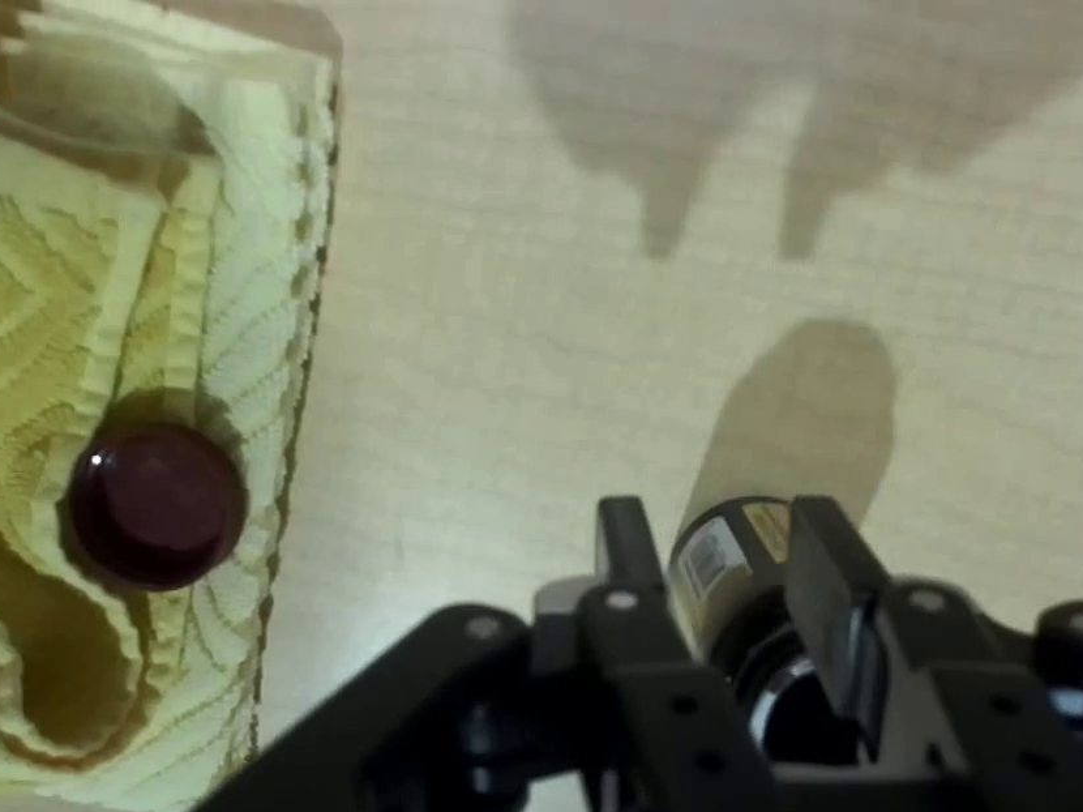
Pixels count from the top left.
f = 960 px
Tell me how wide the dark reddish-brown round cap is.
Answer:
1.6 inches.
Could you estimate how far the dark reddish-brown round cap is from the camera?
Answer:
9.2 inches.
